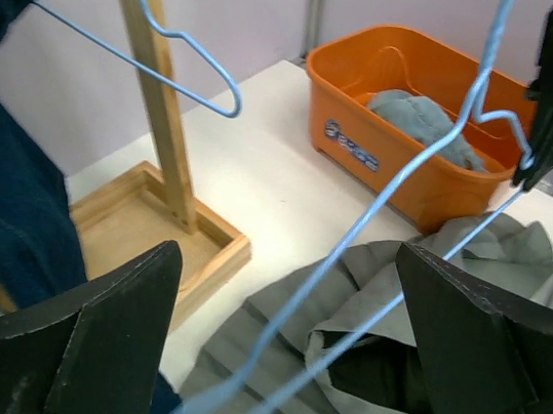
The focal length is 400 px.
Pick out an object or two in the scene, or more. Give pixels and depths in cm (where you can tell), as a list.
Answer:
- orange bin [378,149]: 60.3 cm
- hanger [378,209]

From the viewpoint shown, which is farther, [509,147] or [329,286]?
[509,147]

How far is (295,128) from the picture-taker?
0.80m

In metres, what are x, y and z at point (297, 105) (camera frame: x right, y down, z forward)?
(0.045, -0.219, 0.854)

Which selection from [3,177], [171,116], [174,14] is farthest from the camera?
[174,14]

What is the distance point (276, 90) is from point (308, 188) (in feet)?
0.98

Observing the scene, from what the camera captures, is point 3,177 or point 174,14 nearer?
point 3,177

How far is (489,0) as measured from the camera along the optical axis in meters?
0.69

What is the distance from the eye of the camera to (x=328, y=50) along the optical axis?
2.310 feet

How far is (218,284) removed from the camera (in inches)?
21.95

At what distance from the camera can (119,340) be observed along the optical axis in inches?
3.96

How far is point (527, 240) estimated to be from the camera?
1.963 ft

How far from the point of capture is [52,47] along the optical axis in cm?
55.8

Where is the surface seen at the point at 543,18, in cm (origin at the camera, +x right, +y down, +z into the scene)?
(45.1, -31.8, 64.3)

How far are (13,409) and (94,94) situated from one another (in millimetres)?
665

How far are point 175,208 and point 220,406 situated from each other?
27.7 cm

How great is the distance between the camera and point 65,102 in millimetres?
616

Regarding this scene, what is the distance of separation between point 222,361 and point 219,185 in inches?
12.12
